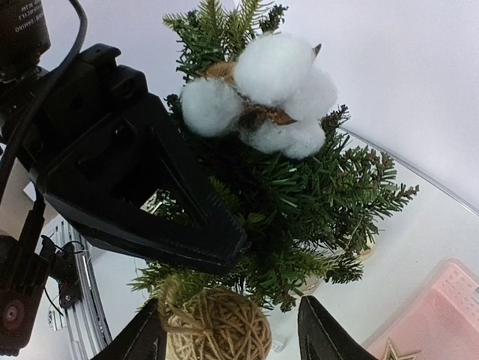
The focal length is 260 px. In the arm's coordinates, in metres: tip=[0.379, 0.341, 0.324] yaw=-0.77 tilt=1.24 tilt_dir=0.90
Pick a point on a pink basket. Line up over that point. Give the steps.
Pink basket: at (438, 326)
Spot straight below the gripper: (245, 321)
Error right in the image ≈ 0.226 m
Error up in the image ≈ -0.011 m
Image right, in the arm's axes = (cos(yaw), sin(yaw)) = (cos(-0.77), sin(-0.77)) = (0.718, -0.696)
Image up, in the arm's axes = (-sin(yaw), cos(yaw)) = (0.696, 0.718)
Move = error right · image right + error up · image up = 0.226 · (0.718, -0.696) + (-0.011) · (0.696, 0.718) = (0.155, -0.165) m
Target = tip + move = (0.379, 0.341) + (0.155, -0.165) = (0.534, 0.176) m
Distance to move = √(0.155² + (-0.165)²) = 0.226 m
Already lined up (within 0.02 m)? 0.226 ≥ 0.02, so no
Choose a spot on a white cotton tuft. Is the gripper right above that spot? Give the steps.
White cotton tuft: at (212, 106)
Spot straight below the gripper: (245, 321)
Error right in the image ≈ 0.005 m (measured parallel to the ground, though from here the point appears left of the landing spot)
Error up in the image ≈ 0.078 m
Image right, in the arm's axes = (cos(yaw), sin(yaw)) = (cos(-0.77), sin(-0.77)) = (0.718, -0.696)
Image up, in the arm's axes = (-sin(yaw), cos(yaw)) = (0.696, 0.718)
Move = error right · image right + error up · image up = 0.005 · (0.718, -0.696) + 0.078 · (0.696, 0.718) = (0.058, 0.053) m
Target = tip + move = (0.379, 0.341) + (0.058, 0.053) = (0.437, 0.394) m
Distance to move = √(0.058² + 0.053²) = 0.079 m
Lined up (within 0.02 m)? 0.079 ≥ 0.02, so no
